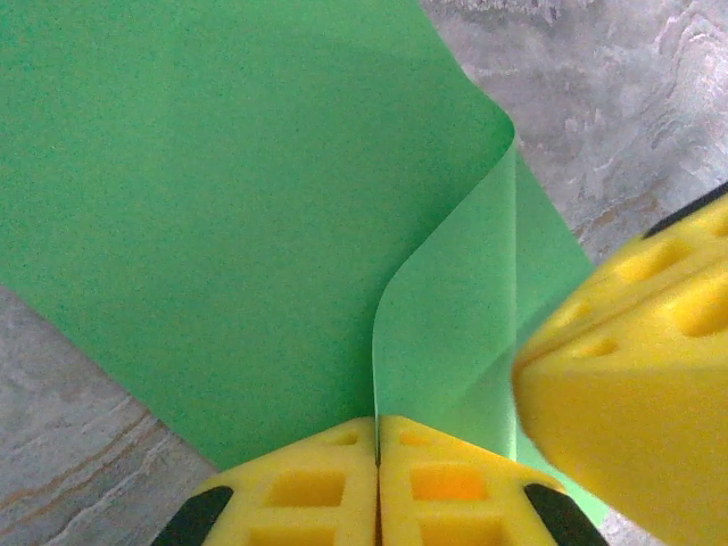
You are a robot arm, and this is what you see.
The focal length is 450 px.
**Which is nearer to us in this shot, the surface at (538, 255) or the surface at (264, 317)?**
Of the surface at (264, 317) and the surface at (538, 255), the one nearer the lens is the surface at (264, 317).

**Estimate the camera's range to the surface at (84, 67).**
Judging by eye, the surface at (84, 67) is 74 millimeters from the camera.

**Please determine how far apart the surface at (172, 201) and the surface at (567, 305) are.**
The Euclidean distance from the surface at (172, 201) to the surface at (567, 305) measures 71 millimeters.

